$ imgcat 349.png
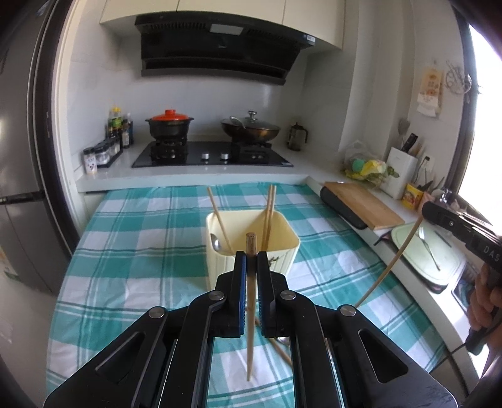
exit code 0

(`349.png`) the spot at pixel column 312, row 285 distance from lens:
15.9 inches
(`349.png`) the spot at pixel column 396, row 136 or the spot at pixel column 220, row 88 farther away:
the spot at pixel column 220, row 88
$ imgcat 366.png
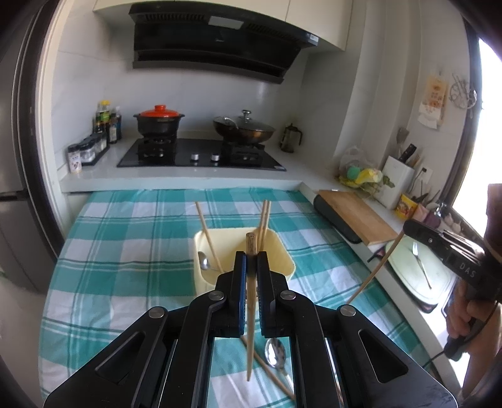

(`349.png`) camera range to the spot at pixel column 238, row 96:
43.3 inches
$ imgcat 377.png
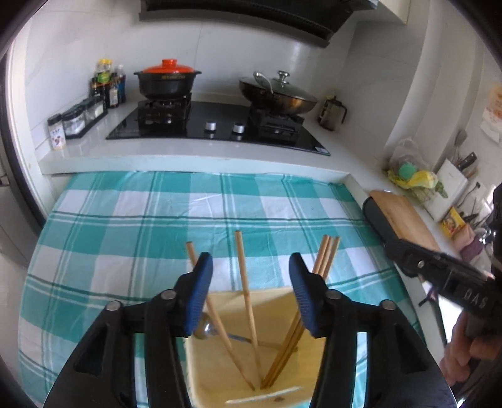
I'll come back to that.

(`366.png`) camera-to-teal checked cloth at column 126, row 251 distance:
15.6 inches
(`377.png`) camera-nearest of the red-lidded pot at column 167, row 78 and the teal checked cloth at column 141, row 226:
the teal checked cloth
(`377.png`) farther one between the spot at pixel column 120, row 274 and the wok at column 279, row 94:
the wok at column 279, row 94
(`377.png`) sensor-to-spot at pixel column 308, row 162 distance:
22.0 inches
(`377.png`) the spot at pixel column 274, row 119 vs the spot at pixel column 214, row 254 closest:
the spot at pixel column 214, row 254
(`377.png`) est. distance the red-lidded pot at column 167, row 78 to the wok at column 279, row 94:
14.2 inches
